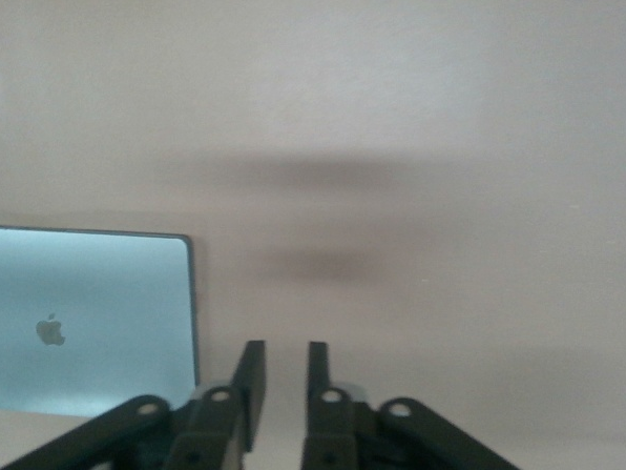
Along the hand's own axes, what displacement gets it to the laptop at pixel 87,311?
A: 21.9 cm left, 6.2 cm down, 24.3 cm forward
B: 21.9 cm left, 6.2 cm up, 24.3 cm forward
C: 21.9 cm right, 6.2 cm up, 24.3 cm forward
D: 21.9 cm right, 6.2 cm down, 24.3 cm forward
A
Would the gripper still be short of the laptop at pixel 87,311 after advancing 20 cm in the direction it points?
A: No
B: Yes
B
